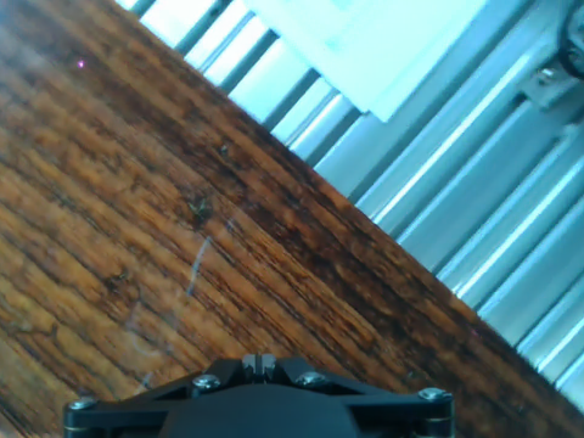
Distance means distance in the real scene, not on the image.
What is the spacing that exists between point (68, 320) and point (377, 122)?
0.262 m

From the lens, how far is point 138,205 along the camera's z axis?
387mm

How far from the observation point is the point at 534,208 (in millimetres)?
401

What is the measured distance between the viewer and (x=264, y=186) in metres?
0.390

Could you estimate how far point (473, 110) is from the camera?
394 mm

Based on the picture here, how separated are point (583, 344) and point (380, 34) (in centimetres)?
26.6

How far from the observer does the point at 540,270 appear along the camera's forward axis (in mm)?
404

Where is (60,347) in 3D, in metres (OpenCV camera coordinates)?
(-0.167, 0.092, 0.391)

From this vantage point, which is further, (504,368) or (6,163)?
(504,368)

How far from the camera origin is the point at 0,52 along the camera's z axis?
376 millimetres

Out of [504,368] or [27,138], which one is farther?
[504,368]

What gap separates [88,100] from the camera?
38.1 centimetres

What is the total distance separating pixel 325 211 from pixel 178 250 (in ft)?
0.358

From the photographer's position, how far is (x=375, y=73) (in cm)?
38.8

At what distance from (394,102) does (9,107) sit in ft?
0.889

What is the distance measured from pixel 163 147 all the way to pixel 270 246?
0.339ft

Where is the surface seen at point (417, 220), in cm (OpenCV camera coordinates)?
(9.0, 0.1, 39.8)

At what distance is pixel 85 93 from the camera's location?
380 mm

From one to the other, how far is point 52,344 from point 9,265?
6.5 centimetres

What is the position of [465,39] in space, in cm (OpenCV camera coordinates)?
(12.1, -12.5, 39.0)
